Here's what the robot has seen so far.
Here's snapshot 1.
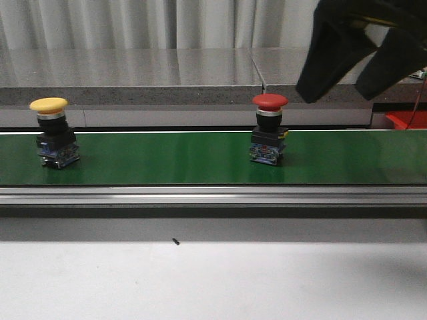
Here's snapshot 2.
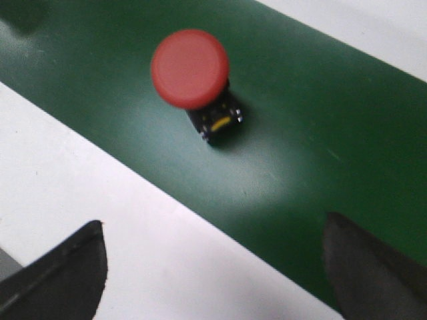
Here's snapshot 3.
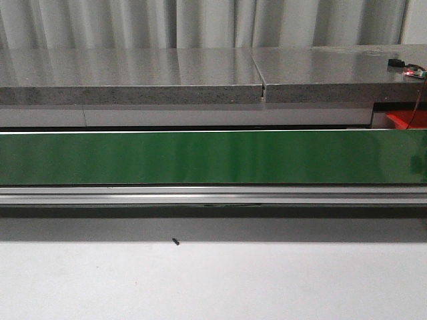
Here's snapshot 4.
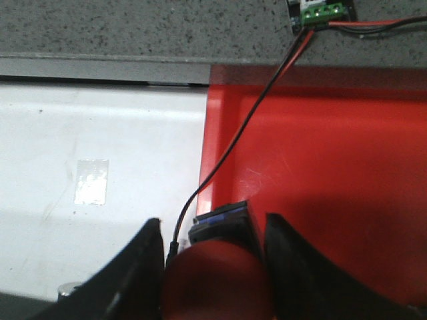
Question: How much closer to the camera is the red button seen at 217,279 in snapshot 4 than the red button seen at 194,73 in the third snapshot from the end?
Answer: 4.8 centimeters.

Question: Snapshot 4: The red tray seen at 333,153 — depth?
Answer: 26.6 centimeters.

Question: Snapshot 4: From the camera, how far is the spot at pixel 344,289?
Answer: 6.9 centimeters.

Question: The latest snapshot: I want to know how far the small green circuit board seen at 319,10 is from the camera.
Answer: 17.8 centimeters.

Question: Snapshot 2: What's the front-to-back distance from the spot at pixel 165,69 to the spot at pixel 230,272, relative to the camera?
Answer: 12.3 centimeters.

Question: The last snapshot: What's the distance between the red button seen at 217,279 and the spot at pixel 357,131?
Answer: 20.9 centimeters.

